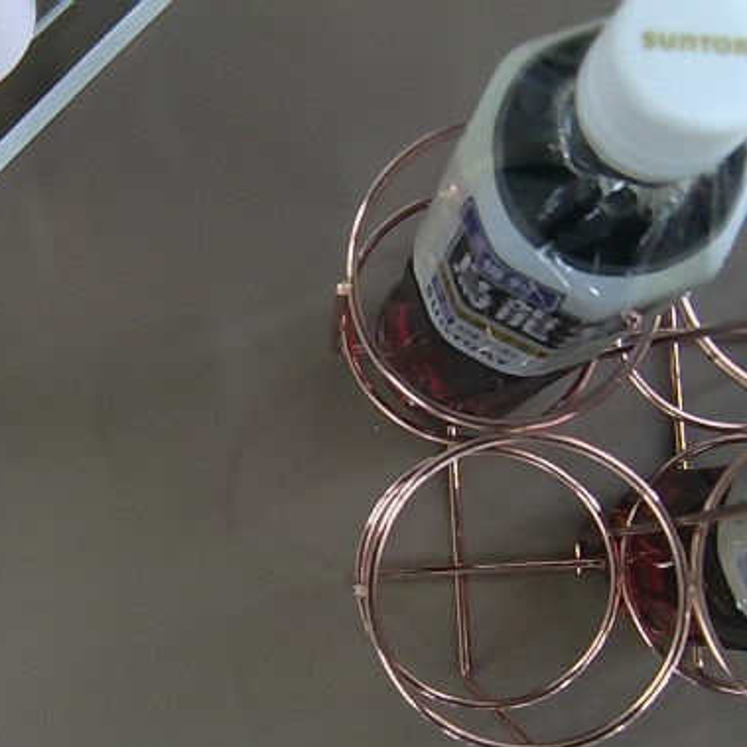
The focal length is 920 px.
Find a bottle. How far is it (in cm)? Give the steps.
Pixel: (600, 182)
Edge pixels: (465, 131), (723, 260)
Size in the image = √((723 − 465)² + (260 − 131)²) = 288 px
Real size ≈ 5.9 cm
Depth = focal length × real size / size in the image = 920 × 5.9 / 288 = 18.8 cm
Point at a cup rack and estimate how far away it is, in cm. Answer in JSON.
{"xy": [635, 661], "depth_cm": 35.7}
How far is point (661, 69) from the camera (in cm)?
15.1
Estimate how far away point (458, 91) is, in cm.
36.7
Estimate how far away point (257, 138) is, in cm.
37.0
